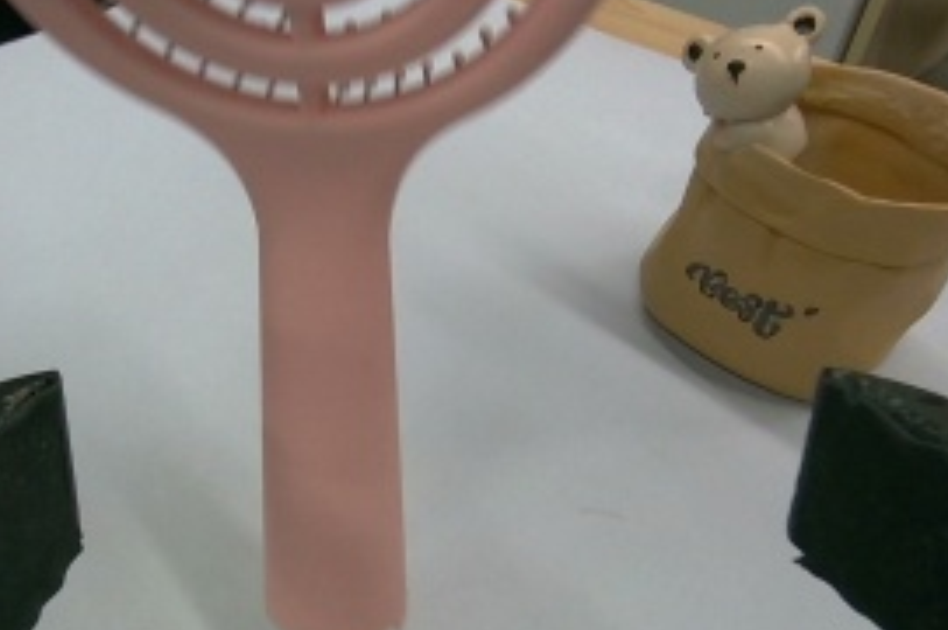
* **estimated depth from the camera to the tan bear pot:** 7.9 in
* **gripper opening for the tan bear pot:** 2.9 in
